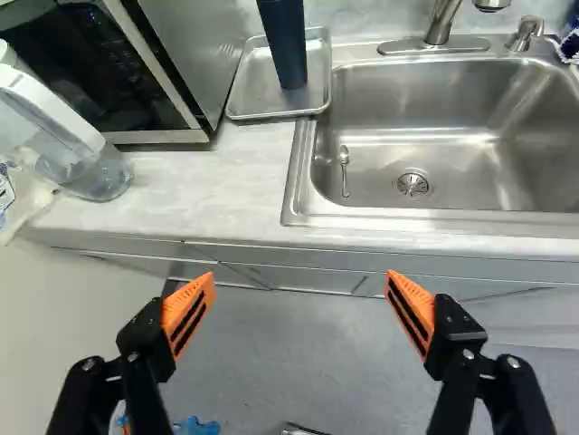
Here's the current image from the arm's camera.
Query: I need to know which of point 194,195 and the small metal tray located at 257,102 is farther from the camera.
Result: small metal tray located at 257,102
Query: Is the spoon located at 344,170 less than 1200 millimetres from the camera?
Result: Yep.
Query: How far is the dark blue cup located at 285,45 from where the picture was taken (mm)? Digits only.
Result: 429
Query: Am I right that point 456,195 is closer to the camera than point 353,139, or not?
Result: Yep.
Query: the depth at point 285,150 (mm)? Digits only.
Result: 450
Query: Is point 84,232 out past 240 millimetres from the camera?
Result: Yep.
